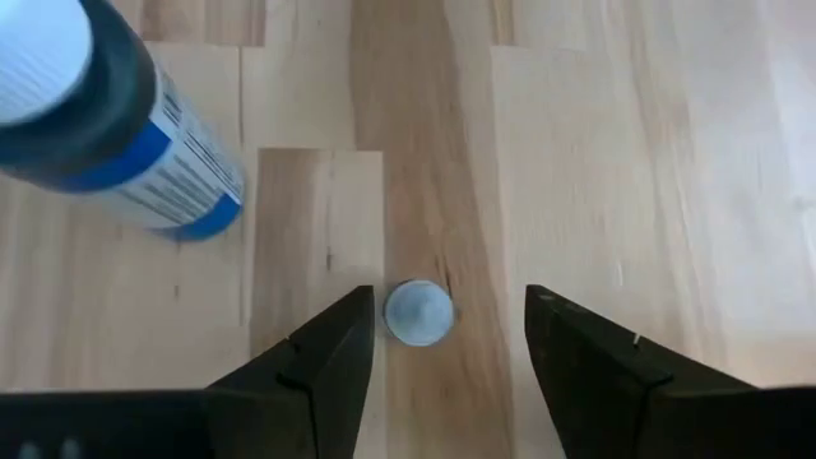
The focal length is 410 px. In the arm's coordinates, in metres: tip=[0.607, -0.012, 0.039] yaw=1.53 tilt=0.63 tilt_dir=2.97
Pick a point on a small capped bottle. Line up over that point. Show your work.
Small capped bottle: pixel (418, 311)
Spot straight below the gripper: (437, 307)
Gap right in the picture ≈ -0.007 m
Gap up in the picture ≈ -0.001 m
Picture right, in the arm's axes = (cos(yaw), sin(yaw)) = (cos(1.53), sin(1.53)) = (0.041, 0.999)
Picture up, in the arm's axes = (-sin(yaw), cos(yaw)) = (-0.999, 0.041)
Move = gap right × picture right + gap up × picture up = -0.007 × (0.041, 0.999) + (-0.001) × (-0.999, 0.041) = (0.001, -0.007) m
Goal = tip + move = (0.607, -0.012) + (0.001, -0.007) = (0.608, -0.019) m
Distance to move = √(0.001² + (-0.007)²) = 0.007 m
Lined up to begin with (within 0.02 m)? 0.007 < 0.02, so yes
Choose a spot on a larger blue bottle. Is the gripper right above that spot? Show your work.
Larger blue bottle: pixel (121, 128)
Spot straight below the gripper: (437, 307)
Gap right in the picture ≈ -0.065 m
Gap up in the picture ≈ 0.023 m
Picture right, in the arm's axes = (cos(yaw), sin(yaw)) = (cos(1.53), sin(1.53)) = (0.041, 0.999)
Picture up, in the arm's axes = (-sin(yaw), cos(yaw)) = (-0.999, 0.041)
Move = gap right × picture right + gap up × picture up = -0.065 × (0.041, 0.999) + 0.023 × (-0.999, 0.041) = (-0.026, -0.064) m
Goal = tip + move = (0.607, -0.012) + (-0.026, -0.064) = (0.581, -0.076) m
Distance to move = √((-0.026)² + (-0.064)²) = 0.069 m
Lined up (within 0.02 m)? 0.069 ≥ 0.02, so no
